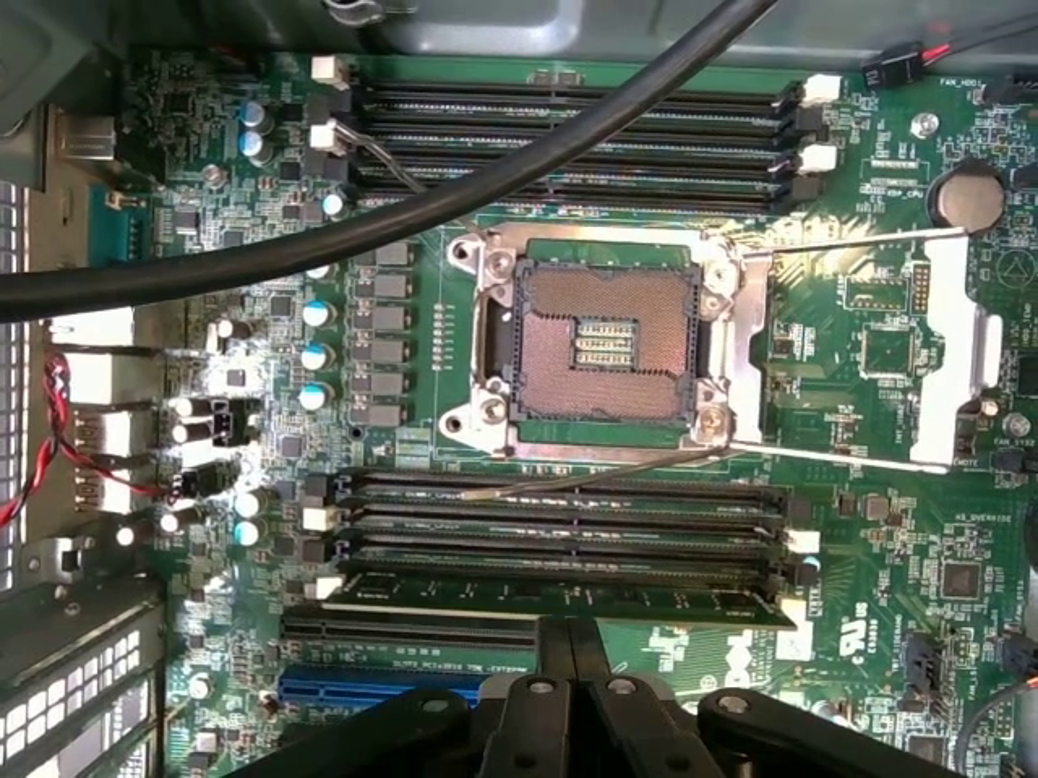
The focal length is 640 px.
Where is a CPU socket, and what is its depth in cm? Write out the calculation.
Position in the image: (578, 341)
Edge pixels: (474, 338), (748, 351)
Span in the image = sqrt((748 - 474)^2 + (351 - 338)^2) = 274 px
Physical span: about 8.6 cm
Depth = focal length * physical span / span in the image = 640 * 8.6 / 274 = 20.1 cm
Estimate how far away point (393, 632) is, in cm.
20.5
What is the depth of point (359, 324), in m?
0.209
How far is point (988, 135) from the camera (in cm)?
20.3
